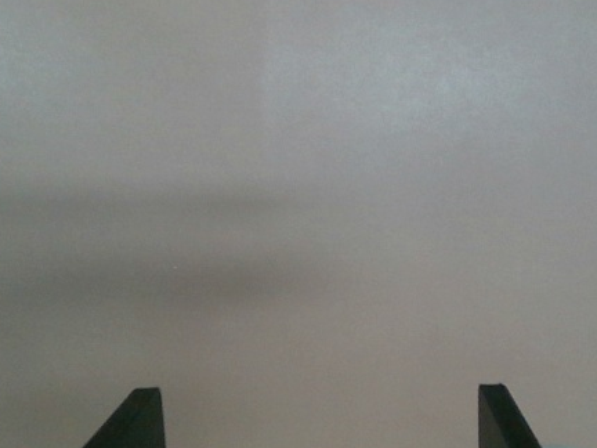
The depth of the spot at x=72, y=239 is 0.640 meters.
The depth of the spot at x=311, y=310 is 0.640 meters.
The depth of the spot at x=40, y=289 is 0.654 meters.
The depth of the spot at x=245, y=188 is 0.618 meters.
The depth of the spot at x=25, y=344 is 0.666 meters.
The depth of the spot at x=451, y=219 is 0.609 meters.
